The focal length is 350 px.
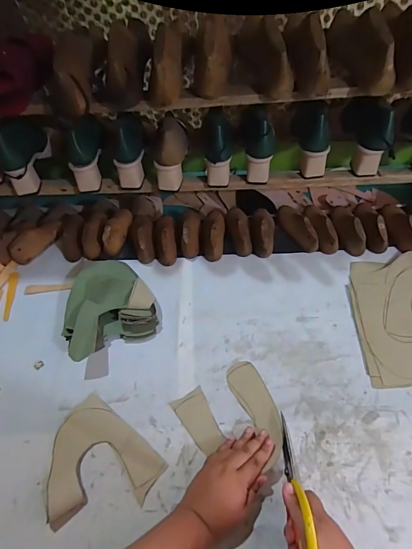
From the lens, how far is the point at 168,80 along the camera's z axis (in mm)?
552

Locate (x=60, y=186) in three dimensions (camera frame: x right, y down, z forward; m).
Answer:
(-0.330, -0.201, 0.791)

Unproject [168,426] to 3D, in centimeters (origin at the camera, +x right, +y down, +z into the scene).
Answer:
(-6.2, 25.1, 57.5)

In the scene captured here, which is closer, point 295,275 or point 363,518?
point 363,518

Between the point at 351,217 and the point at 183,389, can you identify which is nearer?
the point at 183,389

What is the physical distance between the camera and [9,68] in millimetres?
556

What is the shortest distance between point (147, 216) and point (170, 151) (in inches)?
10.98

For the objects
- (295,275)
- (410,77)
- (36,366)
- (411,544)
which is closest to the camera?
(411,544)

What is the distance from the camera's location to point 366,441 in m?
0.541

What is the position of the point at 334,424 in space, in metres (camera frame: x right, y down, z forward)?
(0.207, 0.242, 0.560)

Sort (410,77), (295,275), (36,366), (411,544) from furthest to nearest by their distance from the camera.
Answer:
(295,275) → (36,366) → (410,77) → (411,544)

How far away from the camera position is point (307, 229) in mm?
730

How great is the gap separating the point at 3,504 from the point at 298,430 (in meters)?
0.468

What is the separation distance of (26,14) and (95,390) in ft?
2.729

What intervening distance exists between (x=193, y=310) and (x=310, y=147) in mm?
400

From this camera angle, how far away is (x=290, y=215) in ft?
2.502

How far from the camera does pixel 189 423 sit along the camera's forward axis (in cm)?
57.6

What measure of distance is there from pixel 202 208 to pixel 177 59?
0.491 meters

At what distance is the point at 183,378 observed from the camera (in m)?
0.620

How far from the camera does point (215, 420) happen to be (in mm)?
573

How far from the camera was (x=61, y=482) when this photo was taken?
0.526 m

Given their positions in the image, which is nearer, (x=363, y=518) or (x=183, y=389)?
(x=363, y=518)

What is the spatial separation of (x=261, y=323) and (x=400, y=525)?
0.354 m
